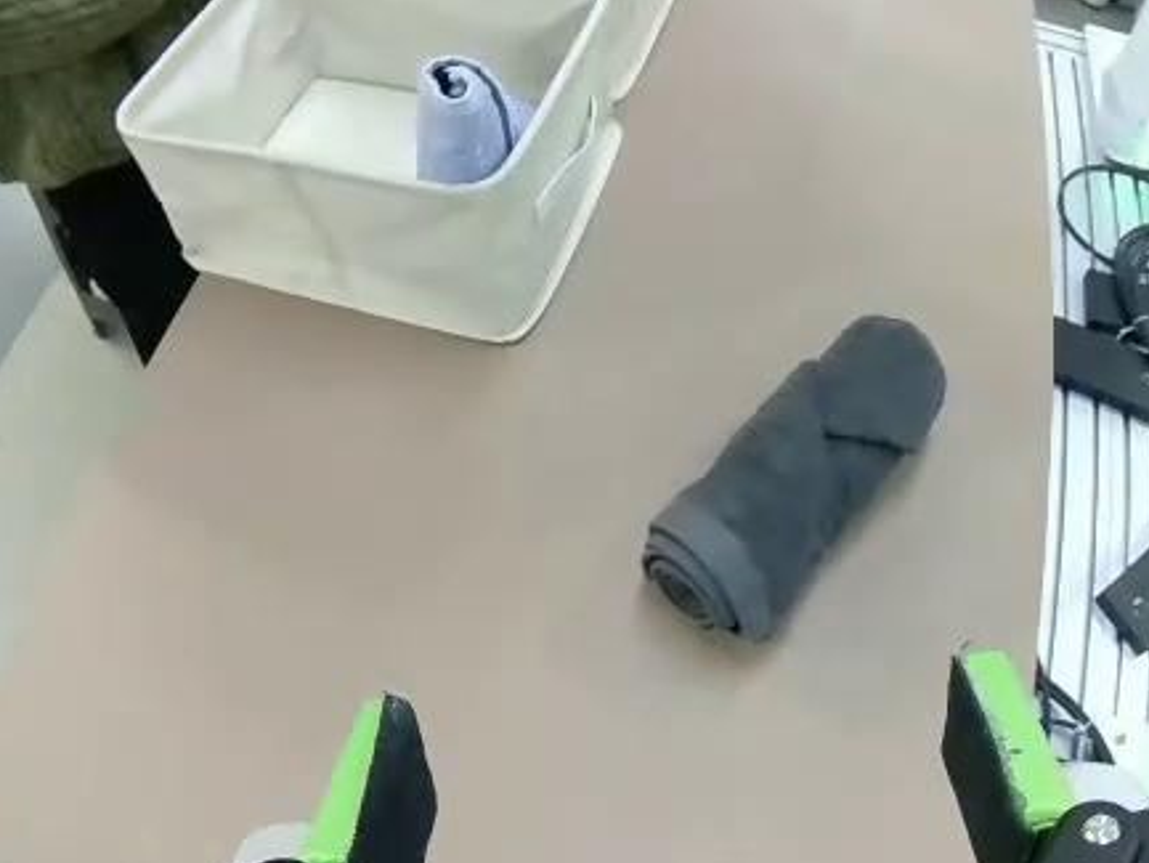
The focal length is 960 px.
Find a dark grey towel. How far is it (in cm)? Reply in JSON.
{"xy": [749, 532], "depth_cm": 46.1}
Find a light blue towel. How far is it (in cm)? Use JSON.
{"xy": [471, 123], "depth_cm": 47.0}
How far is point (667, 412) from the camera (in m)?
0.586
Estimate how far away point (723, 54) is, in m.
0.749
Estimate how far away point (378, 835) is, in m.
0.115
